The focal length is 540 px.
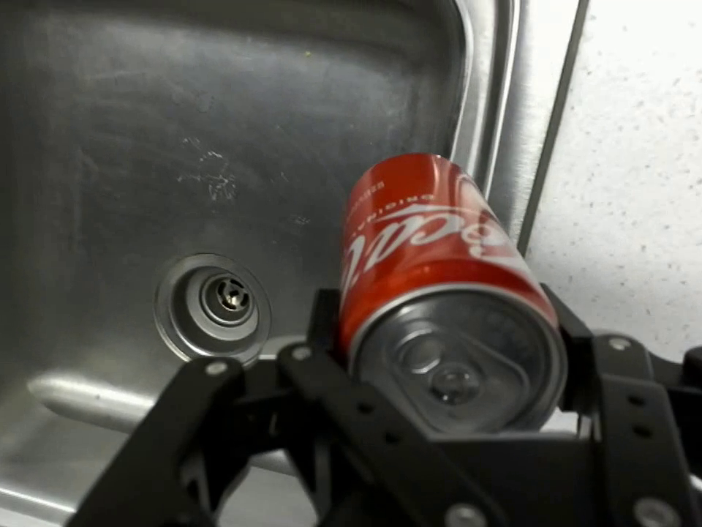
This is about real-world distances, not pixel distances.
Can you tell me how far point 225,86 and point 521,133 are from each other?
247 mm

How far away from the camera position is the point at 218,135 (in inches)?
17.05

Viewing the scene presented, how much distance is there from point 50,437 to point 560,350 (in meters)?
0.480

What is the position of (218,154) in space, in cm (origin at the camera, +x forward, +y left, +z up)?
(43.7, 10.9, 8.9)

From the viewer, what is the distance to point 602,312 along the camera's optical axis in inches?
11.80

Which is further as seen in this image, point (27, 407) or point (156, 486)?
point (27, 407)

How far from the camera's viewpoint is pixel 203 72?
420 mm

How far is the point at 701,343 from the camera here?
0.298 meters

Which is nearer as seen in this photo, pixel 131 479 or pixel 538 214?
pixel 131 479

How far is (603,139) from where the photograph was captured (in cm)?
28.2

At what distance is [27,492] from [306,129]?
36.4cm

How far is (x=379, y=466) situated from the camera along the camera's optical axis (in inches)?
3.23

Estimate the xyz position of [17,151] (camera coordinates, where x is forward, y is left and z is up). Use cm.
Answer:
(44.9, 28.5, 9.6)

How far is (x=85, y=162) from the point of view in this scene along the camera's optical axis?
0.457m

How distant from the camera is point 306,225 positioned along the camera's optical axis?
0.443 m

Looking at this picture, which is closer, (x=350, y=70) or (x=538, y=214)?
(x=538, y=214)

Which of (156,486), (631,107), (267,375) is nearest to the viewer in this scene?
(156,486)

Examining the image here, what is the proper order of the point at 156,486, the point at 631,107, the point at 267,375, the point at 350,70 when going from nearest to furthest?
the point at 156,486 < the point at 267,375 < the point at 631,107 < the point at 350,70

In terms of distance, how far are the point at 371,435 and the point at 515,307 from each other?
0.055 m

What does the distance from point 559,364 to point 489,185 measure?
17.0cm

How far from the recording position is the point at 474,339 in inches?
5.10

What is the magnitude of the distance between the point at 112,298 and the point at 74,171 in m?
0.118

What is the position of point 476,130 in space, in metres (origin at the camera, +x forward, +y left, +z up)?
(0.282, -0.065, 0.069)
